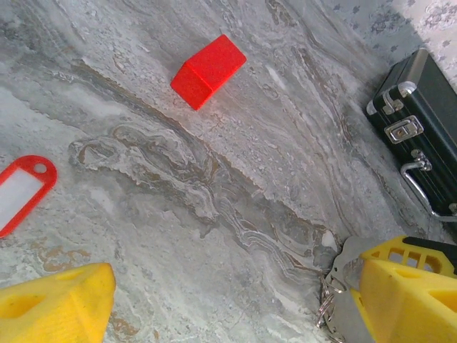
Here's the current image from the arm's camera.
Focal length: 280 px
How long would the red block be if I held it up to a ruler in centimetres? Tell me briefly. I make the red block about 6.5 cm.
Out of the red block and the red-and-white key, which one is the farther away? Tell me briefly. The red block is deeper.
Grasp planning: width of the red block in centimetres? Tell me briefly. Around 3.0 cm across.
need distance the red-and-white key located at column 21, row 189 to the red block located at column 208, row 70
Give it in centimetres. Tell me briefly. Somewhere around 14.0 cm.
